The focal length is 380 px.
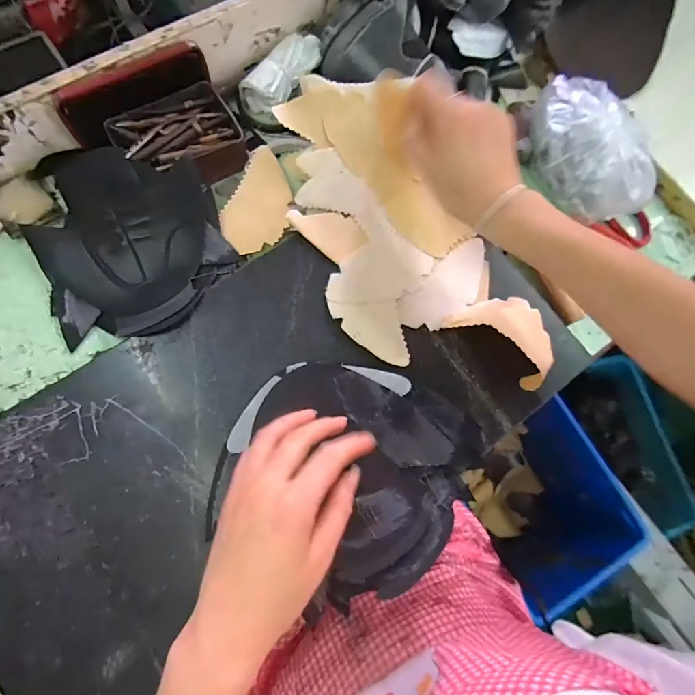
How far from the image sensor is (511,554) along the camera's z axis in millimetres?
891

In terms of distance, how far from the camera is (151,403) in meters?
0.363

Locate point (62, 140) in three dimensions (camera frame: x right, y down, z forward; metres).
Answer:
(-0.312, -0.226, 0.421)

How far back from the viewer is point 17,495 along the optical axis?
1.099ft

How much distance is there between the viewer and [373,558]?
1.006 feet

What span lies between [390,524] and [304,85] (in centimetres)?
46.4

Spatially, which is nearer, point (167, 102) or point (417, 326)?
point (417, 326)

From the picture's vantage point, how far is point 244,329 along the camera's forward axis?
39.0cm

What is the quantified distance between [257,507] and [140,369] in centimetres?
21.3

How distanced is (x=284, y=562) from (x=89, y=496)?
0.225m

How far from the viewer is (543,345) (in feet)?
1.289

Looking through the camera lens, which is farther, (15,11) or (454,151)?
(15,11)

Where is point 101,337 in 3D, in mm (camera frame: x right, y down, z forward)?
(-255, -10, 398)

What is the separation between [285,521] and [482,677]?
6.17 inches

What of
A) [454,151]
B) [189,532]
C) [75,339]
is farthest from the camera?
[75,339]

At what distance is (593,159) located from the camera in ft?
1.424

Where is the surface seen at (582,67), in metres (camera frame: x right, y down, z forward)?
(0.322, -0.384, 0.528)

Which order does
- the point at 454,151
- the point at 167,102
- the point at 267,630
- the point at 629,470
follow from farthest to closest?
the point at 629,470, the point at 167,102, the point at 454,151, the point at 267,630

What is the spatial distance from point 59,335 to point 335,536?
0.353m

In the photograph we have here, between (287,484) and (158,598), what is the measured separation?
196mm

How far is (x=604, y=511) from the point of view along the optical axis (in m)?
0.711

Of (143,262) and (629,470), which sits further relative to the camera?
(629,470)

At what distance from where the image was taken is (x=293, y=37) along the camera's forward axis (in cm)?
46.5
